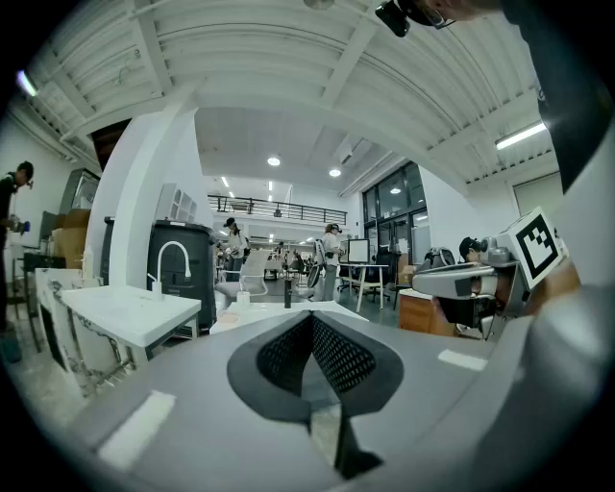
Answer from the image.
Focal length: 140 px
From the camera's point of view, is the surface at (x=351, y=245) or the sink table near (x=288, y=308) farther away? the surface at (x=351, y=245)
What is the Euclidean distance between the surface at (x=268, y=276) and the surface at (x=363, y=197)? In centimetres, please. 584 centimeters
nearer the camera? the surface at (x=249, y=268) or the surface at (x=322, y=119) the surface at (x=322, y=119)
Can you tell how far the surface at (x=275, y=221) is from the camera? In centimetres, please. 624 centimeters
Estimate the camera's range to the surface at (x=363, y=197). In centimetres, please. 696 centimeters
